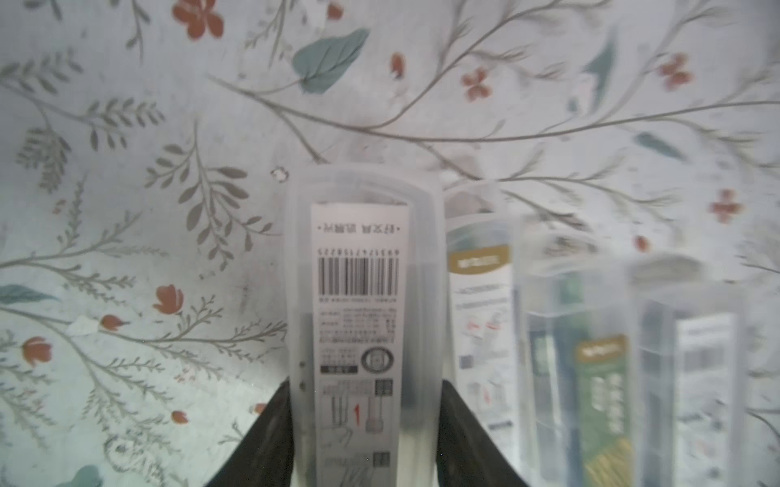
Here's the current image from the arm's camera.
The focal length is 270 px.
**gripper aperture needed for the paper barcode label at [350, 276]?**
0.5 inches

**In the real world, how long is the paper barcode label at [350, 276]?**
0.9 inches

